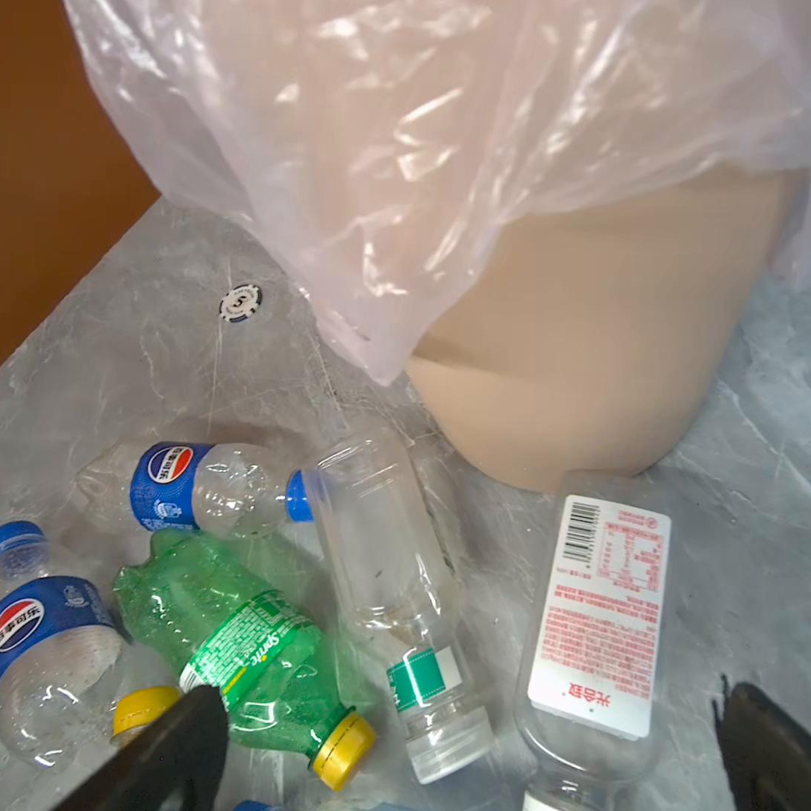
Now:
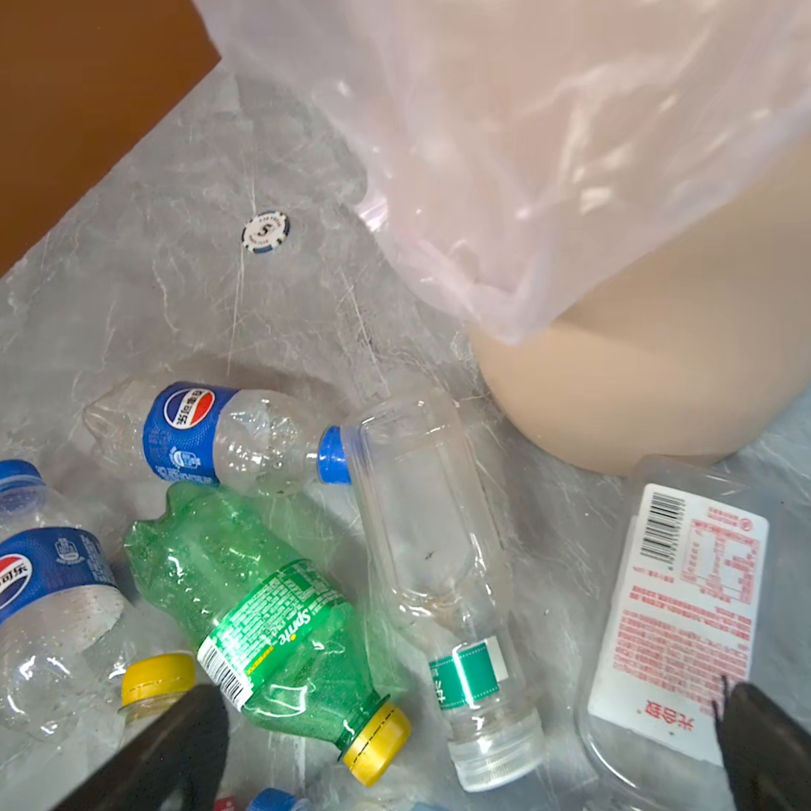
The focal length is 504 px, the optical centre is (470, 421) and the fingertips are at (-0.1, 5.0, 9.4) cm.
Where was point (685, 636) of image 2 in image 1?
[601, 624]
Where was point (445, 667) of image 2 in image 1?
[399, 672]
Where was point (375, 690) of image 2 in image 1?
[342, 704]
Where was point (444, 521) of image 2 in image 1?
[393, 544]
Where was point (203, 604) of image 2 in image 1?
[183, 634]
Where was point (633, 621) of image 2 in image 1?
[557, 615]
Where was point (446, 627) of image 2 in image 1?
[403, 640]
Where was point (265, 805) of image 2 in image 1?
out of view
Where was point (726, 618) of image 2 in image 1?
[636, 606]
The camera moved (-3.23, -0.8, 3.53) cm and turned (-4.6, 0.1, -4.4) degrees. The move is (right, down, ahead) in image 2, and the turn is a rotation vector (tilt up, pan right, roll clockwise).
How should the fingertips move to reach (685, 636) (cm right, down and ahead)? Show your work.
Same point in image 1: (601, 624)
Lens distortion: small
Without the rotation = (601, 624) rotated by (4.6, -0.1, 4.4) degrees = (582, 587)
Parallax in x = 582 - 685 = -103 px
Pixels from centre = 582 - 470 = 112 px
Depth = (focal length * move right - pixels from centre * move ahead) / parallax = (504 * (-3.23) - 112 * 3.53) / (-103) = (-1627.92 - 395.36) / (-103) = -2023.28 / (-103) = 19.6 cm
Right of the camera ≈ 8.4 cm
Down from the camera ≈ 7.8 cm
Offset = (right, down, depth) - fingertips = (8.4, 7.8, 19.6) - (-0.1, 5.0, 9.4) = (8.5, 2.8, 10.2) cm
Between the fingers? no
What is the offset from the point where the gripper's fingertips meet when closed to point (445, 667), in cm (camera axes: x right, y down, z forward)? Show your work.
Same point in image 1: (399, 672)
Lens distortion: small
Without the rotation = (399, 672) rotated by (4.6, -0.1, 4.4) degrees = (384, 618)
Parallax in x = 384 - 445 = -61 px
Pixels from centre = 384 - 470 = -86 px
Depth = (focal length * move right - pixels from centre * move ahead) / parallax = (504 * (-3.23) - (-86) * 3.53) / (-61) = (-1627.92 - (-303.58)) / (-61) = -1324.34 / (-61) = 21.7 cm
Right of the camera ≈ -1.1 cm
Down from the camera ≈ 10.0 cm
Offset = (right, down, depth) - fingertips = (-1.1, 10.0, 21.7) - (-0.1, 5.0, 9.4) = (-1.0, 5.0, 12.3) cm
Between the fingers? no
